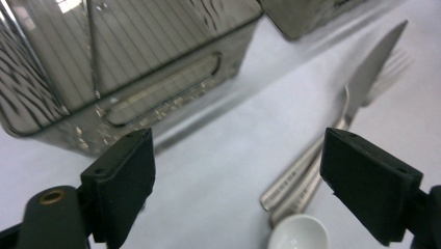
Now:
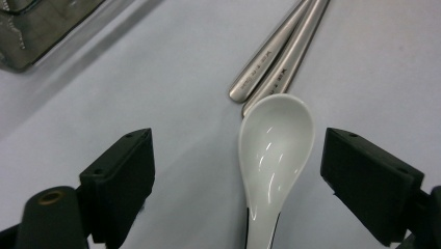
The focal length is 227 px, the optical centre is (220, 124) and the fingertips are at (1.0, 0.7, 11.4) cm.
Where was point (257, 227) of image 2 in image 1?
out of view
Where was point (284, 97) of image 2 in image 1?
[305, 217]
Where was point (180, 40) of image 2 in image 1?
[227, 151]
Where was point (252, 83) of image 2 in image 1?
[280, 196]
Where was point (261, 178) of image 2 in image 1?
out of view
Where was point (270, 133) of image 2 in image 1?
[294, 244]
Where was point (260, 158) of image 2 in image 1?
out of view
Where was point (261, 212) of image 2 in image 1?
out of view
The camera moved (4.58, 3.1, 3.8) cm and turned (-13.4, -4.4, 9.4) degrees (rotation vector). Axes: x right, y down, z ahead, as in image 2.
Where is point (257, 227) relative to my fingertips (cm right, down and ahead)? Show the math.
Same point in image 1: out of view, so can't triangulate
Depth ≈ 13.0 cm
Right of the camera = (x − centre x) × depth ÷ focal length = (257 − 220) × 13.0 ÷ 227 = 2.1 cm
Down from the camera = (y − centre y) × depth ÷ focal length = (227 − 124) × 13.0 ÷ 227 = 5.9 cm
Offset = (right, down, depth) − fingertips = (2.1, 5.9, 13.0) − (1.0, 0.7, 11.4) = (1.1, 5.2, 1.6) cm
Is that point where the fingertips would close? no
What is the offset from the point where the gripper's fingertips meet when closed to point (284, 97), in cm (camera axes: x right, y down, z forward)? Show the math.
Same point in image 1: (305, 217)
Lens distortion: small
Without the rotation = (305, 217) rotated by (13.4, 4.4, -9.4) degrees = (329, 146)
Disparity in y = 146 − 97 = 49 px
Pixels from centre = 146 − 124 = 22 px
Depth = (focal length × move down − pixels from centre × move ahead) ÷ disparity = (227 × 3.1 − 22 × 3.8) ÷ 49 = (703.7 − 83.6) ÷ 49 = 620.1 ÷ 49 = 12.7 cm
Right of the camera = (x − centre x) × depth ÷ focal length = (284 − 220) × 12.7 ÷ 227 = 3.6 cm
Down from the camera = (y − centre y) × depth ÷ focal length = (97 − 124) × 12.7 ÷ 227 = -1.5 cm
Offset = (right, down, depth) − fingertips = (3.6, -1.5, 12.7) − (1.0, 0.7, 11.4) = (2.6, -2.2, 1.3) cm
Is that point where the fingertips would close? no
